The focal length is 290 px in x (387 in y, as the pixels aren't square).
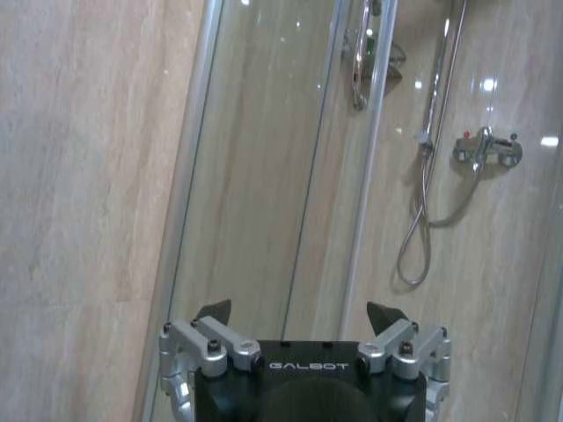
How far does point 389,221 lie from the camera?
3.811 feet

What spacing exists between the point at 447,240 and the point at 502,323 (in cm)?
25.3

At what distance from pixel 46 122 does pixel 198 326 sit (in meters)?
0.540

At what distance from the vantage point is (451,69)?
1.107m

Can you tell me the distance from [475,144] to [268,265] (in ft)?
2.822

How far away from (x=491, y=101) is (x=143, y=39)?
3.699ft

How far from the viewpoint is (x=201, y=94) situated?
693 millimetres

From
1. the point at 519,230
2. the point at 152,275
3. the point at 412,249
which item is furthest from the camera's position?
the point at 412,249

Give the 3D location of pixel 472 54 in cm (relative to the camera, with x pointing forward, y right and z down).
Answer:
(108.0, 70.5, -45.5)

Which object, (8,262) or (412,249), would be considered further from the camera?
(412,249)

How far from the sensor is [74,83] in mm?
521

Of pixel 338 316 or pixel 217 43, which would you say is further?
pixel 217 43

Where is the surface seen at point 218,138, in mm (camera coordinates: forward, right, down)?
(672, -160, -133)

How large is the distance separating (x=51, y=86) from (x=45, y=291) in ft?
0.916

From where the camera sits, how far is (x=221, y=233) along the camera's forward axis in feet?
2.018

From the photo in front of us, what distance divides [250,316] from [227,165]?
256mm

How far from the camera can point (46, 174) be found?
1.663ft

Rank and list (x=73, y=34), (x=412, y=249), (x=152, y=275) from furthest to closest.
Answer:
(x=412, y=249) > (x=152, y=275) > (x=73, y=34)

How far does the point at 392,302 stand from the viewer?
44.05 inches

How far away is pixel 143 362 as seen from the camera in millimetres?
675

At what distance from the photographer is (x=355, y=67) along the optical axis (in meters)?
0.471

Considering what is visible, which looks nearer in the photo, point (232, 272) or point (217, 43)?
point (232, 272)

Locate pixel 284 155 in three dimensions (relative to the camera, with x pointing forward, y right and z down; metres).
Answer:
(0.539, -0.004, -0.083)
